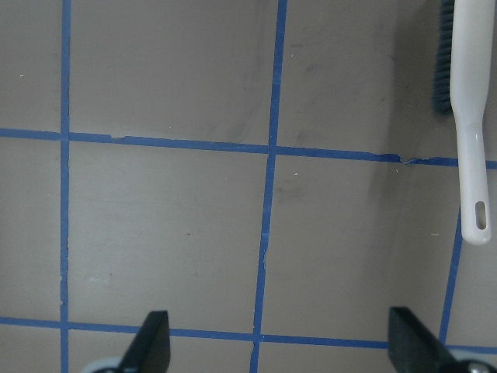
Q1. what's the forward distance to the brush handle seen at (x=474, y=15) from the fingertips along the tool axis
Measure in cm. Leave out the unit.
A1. 21.2

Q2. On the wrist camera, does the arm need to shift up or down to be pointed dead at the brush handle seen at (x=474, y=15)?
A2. up

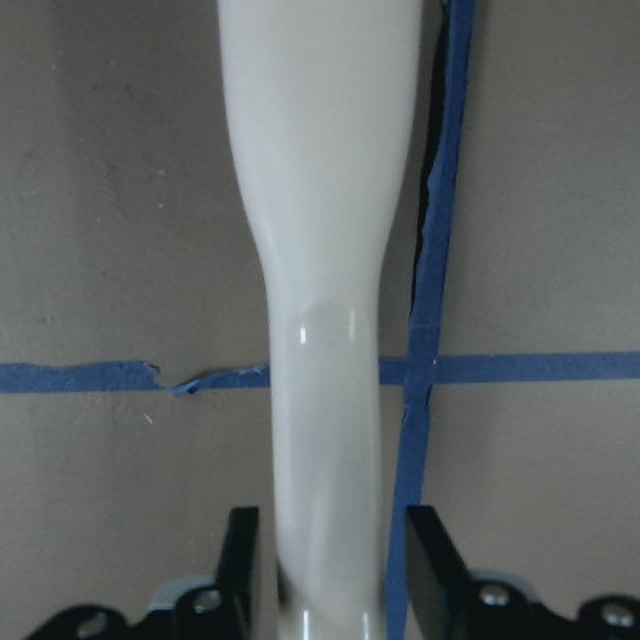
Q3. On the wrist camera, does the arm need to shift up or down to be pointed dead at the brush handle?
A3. up

